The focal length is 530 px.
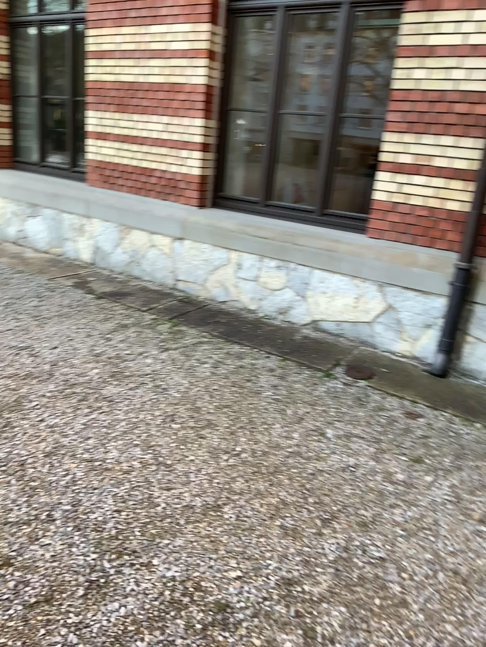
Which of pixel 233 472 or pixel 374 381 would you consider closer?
pixel 233 472

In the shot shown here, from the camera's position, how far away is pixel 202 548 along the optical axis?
2.07 metres

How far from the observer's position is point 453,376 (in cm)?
376

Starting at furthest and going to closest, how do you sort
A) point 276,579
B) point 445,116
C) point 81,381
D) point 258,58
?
point 258,58, point 445,116, point 81,381, point 276,579

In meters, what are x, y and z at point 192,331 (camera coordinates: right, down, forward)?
(-0.40, 0.12, 4.31)

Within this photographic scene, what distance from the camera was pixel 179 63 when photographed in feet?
15.9

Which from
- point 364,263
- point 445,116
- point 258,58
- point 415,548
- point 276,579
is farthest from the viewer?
point 258,58

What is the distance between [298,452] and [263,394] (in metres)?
0.66

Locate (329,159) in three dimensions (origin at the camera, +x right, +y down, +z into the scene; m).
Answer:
(0.73, -1.33, 4.51)

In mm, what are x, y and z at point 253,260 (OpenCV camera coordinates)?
(98, -499, 4750)

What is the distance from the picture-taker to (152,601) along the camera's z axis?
5.97 feet

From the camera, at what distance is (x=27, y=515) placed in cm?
216

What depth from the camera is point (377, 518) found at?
2.34m

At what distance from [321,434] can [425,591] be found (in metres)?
1.10

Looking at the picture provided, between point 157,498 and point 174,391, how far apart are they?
103cm

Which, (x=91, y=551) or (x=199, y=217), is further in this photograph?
(x=199, y=217)

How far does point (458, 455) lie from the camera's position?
2.90 m

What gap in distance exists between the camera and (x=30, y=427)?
278 centimetres

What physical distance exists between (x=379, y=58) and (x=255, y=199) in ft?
5.02

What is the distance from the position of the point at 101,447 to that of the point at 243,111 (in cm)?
338

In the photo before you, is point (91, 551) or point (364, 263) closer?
point (91, 551)

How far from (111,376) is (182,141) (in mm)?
2567

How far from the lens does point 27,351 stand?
12.0ft
